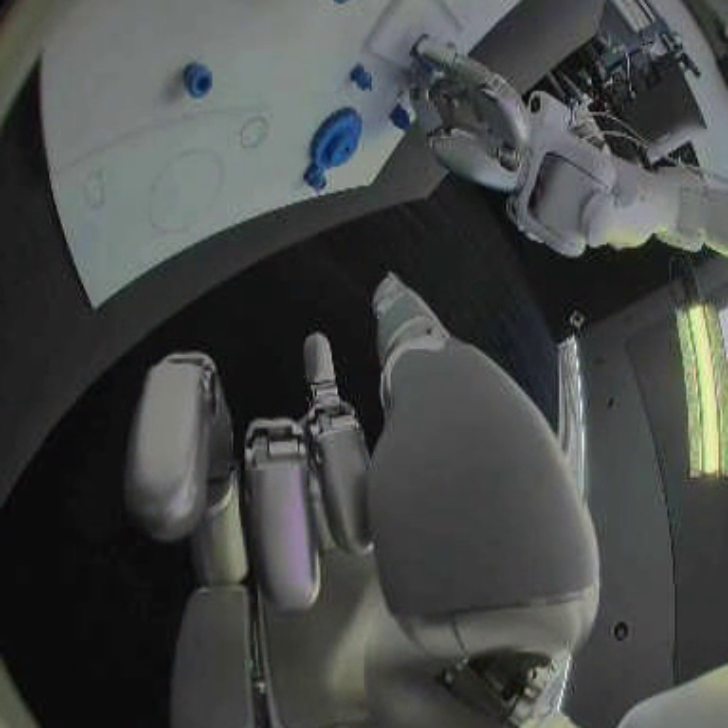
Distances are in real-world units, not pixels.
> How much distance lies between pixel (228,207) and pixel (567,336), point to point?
2977 millimeters
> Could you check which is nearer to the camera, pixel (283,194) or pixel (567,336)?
pixel (283,194)
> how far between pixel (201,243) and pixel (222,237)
27 millimeters
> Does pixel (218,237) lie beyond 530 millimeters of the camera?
no
